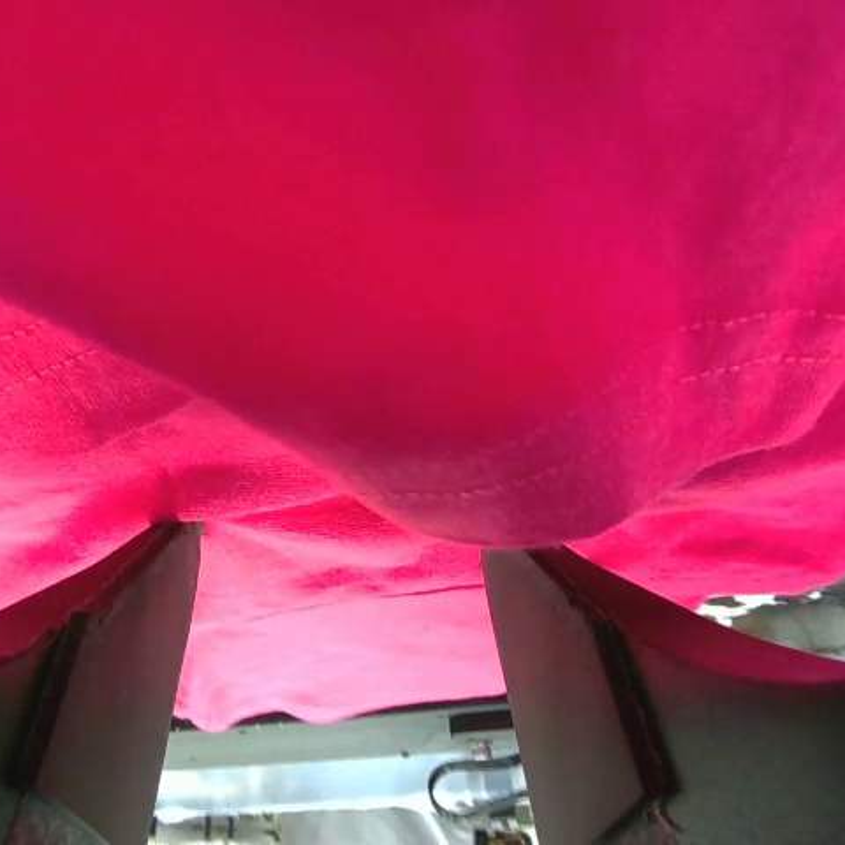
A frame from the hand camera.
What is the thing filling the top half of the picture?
It is a piece of bright pinkish-red fabric, possibly a garment.

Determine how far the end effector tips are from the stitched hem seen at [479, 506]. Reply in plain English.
The stitched hem seen at [479, 506] is located 57mm from the end effector's fingertips.

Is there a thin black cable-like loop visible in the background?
Yes, a thin black loop that looks like a cable can be seen near the bottom of the picture.

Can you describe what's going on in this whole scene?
A bright pinkish-red cloth with lines of stitching hangs in folds over most of the view. Two grey gripper fingers reach up from the bottom, touching or very near the fabric. Below the cloth there is a bright background with a pale, shiny metallic-looking surface and a thin black cable-like loop.

